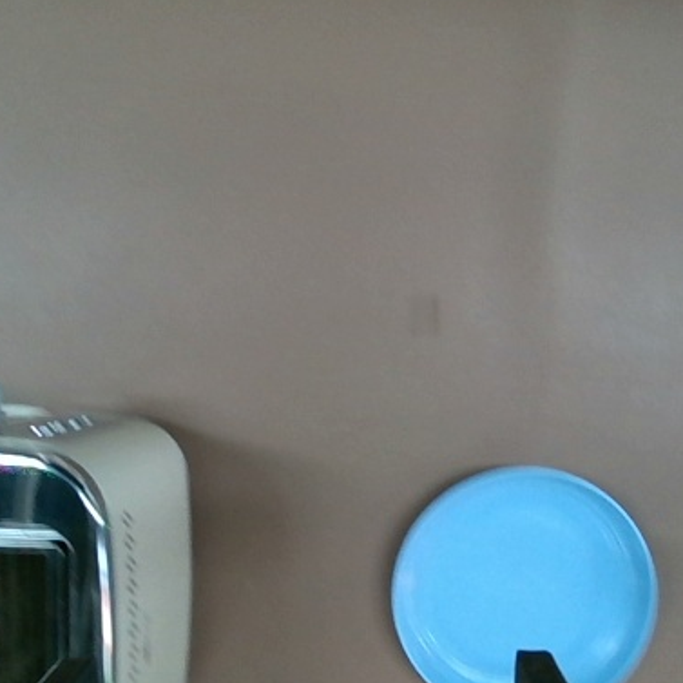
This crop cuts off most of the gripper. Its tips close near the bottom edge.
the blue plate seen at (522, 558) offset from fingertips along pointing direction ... 37cm.
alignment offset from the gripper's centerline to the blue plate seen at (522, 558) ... Right 14cm, down 9cm.
